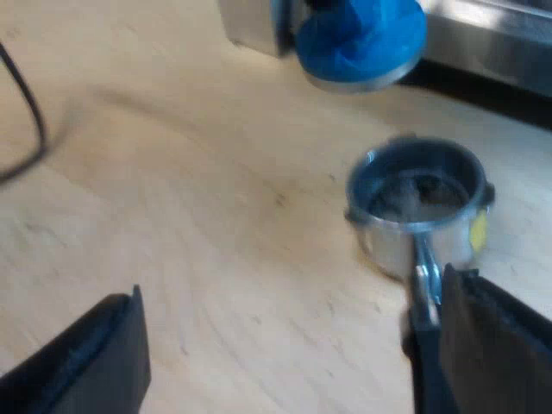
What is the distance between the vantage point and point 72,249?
290 mm

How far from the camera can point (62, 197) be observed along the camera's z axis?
12.54 inches

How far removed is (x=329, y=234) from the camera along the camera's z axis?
270 millimetres

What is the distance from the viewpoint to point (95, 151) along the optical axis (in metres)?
0.342

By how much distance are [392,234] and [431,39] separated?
13.7cm

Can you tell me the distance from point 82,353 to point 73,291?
208mm

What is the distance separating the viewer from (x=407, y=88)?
13.22 inches

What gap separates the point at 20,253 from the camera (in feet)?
0.965

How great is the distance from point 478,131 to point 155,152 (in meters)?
0.194

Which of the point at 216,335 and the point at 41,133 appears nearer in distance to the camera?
the point at 216,335

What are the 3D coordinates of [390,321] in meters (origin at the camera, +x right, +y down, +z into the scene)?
(0.047, 0.046, 0.233)

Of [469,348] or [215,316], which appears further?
[215,316]

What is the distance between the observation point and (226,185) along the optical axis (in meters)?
0.304

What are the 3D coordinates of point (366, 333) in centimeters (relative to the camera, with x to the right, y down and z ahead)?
(3.6, 5.1, 23.1)

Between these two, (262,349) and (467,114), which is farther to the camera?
(467,114)

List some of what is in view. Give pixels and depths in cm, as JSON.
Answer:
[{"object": "tamper", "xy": [362, 39], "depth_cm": 19.1}, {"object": "holder", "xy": [423, 207], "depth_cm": 24.9}]

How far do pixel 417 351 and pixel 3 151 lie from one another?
0.301 meters

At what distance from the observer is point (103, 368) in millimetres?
84
